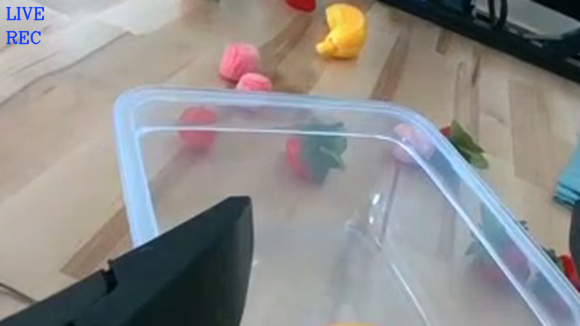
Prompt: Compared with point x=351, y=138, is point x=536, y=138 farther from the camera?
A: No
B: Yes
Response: B

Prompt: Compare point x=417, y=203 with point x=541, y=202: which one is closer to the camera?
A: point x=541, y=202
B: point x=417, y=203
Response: B

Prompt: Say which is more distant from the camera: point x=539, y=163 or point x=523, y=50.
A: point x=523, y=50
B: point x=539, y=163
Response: A

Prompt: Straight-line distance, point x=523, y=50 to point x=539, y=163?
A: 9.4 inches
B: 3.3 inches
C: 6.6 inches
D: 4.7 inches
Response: A

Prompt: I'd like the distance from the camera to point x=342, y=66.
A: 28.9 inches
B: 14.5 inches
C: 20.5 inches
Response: C

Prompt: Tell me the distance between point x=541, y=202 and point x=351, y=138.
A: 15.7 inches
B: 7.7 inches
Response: B

